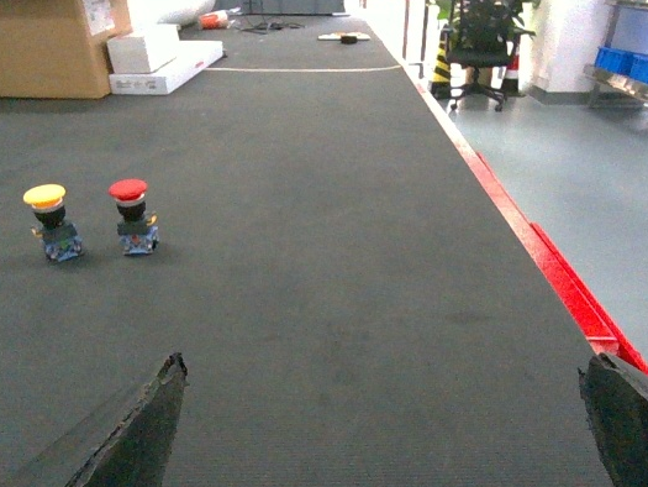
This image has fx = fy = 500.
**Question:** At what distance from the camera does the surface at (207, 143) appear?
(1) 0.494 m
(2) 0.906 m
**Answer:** (2) 0.906 m

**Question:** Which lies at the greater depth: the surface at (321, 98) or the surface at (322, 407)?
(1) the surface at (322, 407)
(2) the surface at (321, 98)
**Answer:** (2) the surface at (321, 98)

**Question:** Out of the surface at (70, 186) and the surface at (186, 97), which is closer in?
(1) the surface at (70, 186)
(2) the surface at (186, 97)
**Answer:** (1) the surface at (70, 186)

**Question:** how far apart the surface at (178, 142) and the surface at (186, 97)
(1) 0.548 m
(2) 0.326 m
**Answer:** (2) 0.326 m

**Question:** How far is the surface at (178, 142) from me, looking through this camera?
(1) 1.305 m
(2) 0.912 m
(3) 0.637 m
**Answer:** (2) 0.912 m

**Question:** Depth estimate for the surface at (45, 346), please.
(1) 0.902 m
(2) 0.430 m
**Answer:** (2) 0.430 m

